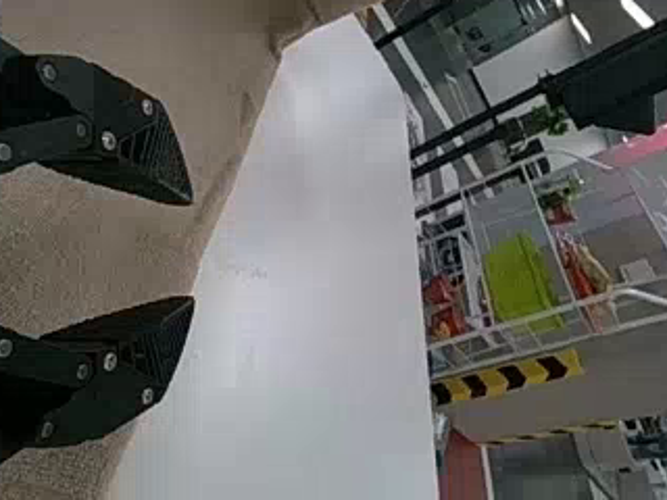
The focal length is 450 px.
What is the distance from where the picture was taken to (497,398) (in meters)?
2.37

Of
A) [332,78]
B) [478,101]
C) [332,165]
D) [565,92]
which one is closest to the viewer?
[332,165]

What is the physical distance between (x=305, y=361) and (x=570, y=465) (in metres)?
5.67

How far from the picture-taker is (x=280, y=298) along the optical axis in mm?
365

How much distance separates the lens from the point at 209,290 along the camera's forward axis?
1.003 ft

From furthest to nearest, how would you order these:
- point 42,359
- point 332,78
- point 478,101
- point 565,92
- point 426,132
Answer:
point 478,101 → point 426,132 → point 565,92 → point 332,78 → point 42,359

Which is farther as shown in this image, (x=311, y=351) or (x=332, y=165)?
(x=332, y=165)

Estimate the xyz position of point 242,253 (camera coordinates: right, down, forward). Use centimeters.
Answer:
(-6.8, 0.2, 34.6)

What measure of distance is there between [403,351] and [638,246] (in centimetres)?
213.9

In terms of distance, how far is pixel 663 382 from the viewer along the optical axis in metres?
2.11

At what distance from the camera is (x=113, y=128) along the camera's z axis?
0.15m

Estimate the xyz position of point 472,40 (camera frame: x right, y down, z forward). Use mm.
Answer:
(2701, -4080, 8648)

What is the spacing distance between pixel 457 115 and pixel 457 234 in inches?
213.66

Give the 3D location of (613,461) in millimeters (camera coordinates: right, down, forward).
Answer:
(3647, 2755, 5706)

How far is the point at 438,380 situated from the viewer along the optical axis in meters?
2.33

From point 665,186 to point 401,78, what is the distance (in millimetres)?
3616

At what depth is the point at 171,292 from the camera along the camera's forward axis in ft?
0.91

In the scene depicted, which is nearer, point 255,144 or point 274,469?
point 274,469

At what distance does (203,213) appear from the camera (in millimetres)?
322

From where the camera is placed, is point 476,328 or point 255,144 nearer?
point 255,144

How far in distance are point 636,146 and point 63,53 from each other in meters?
2.99

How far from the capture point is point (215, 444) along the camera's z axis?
26.4 centimetres

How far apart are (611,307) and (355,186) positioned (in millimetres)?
1369
